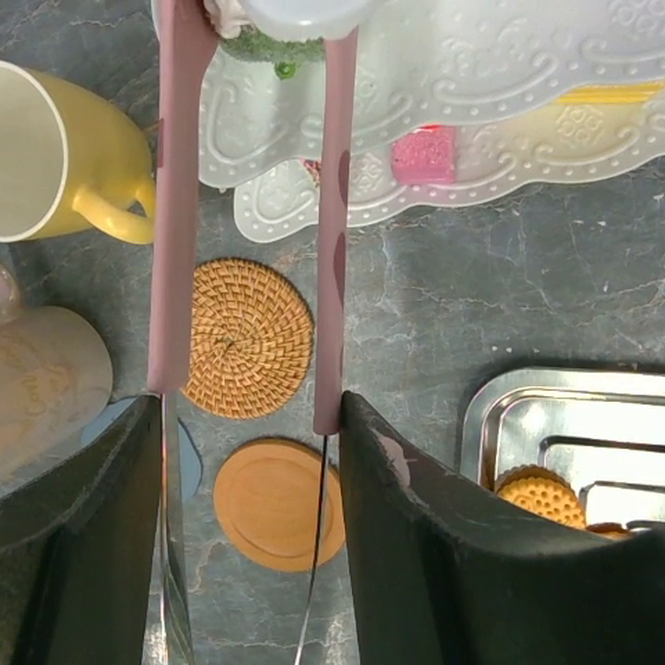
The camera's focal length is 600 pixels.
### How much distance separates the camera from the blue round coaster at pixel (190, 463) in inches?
The depth is 15.6 in.

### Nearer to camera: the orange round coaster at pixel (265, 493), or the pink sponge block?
It's the pink sponge block.

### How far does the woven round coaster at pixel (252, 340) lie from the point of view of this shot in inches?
Somewhere near 14.1 in.

